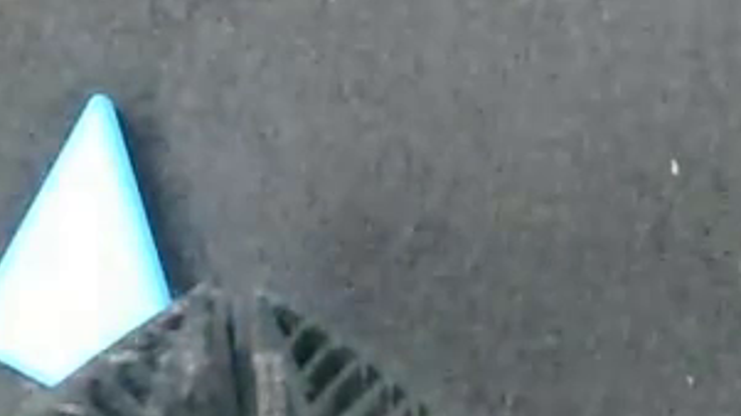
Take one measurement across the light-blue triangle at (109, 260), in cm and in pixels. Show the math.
Real span ~ 2.1 cm
Opposite edges: (25, 214), (167, 292)
Span in the image = sqrt((167 - 25)**2 + (292 - 214)**2) = 162 px
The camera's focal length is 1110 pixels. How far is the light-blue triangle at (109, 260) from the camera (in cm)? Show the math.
Depth = focal length * real span / span in the image = 1110 * 2.1 / 162 = 14.4 cm
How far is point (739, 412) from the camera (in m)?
0.154
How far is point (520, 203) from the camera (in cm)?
15.2
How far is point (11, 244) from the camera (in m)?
0.147
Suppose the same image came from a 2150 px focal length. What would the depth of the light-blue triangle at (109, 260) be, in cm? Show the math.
Depth = focal length * real span / span in the image = 2150 * 2.1 / 162 = 27.9 cm
